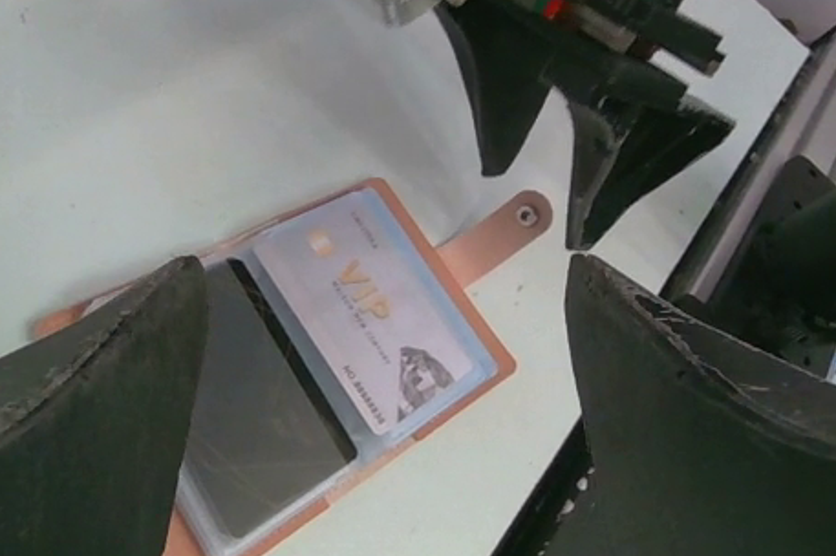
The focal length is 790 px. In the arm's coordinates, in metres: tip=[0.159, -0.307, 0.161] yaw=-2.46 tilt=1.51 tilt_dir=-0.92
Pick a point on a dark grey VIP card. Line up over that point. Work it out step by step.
Dark grey VIP card: pixel (267, 447)
Spot straight below the gripper: (206, 467)
Gap right in the image ≈ 0.020 m
Gap up in the image ≈ 0.008 m
Image right, in the arm's axes = (cos(yaw), sin(yaw)) = (cos(-2.46), sin(-2.46)) = (-0.777, -0.630)
Image up, in the arm's axes = (-sin(yaw), cos(yaw)) = (0.630, -0.777)
Move = gap right × image right + gap up × image up = 0.020 × (-0.777, -0.630) + 0.008 × (0.630, -0.777) = (-0.010, -0.019) m
New position = tip + move = (0.159, -0.307) + (-0.010, -0.019) = (0.149, -0.326) m
Length of the move = √((-0.010)² + (-0.019)²) = 0.021 m
Lined up before the move (within 0.02 m)? 0.021 ≥ 0.02, so no
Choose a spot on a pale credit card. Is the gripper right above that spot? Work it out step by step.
Pale credit card: pixel (364, 304)
Spot straight below the gripper: (206, 467)
Gap right in the image ≈ 0.053 m
Gap up in the image ≈ 0.068 m
Image right, in the arm's axes = (cos(yaw), sin(yaw)) = (cos(-2.46), sin(-2.46)) = (-0.777, -0.630)
Image up, in the arm's axes = (-sin(yaw), cos(yaw)) = (0.630, -0.777)
Move = gap right × image right + gap up × image up = 0.053 × (-0.777, -0.630) + 0.068 × (0.630, -0.777) = (0.002, -0.086) m
New position = tip + move = (0.159, -0.307) + (0.002, -0.086) = (0.161, -0.393) m
Length of the move = √(0.002² + (-0.086)²) = 0.086 m
Lined up (within 0.02 m)? 0.086 ≥ 0.02, so no
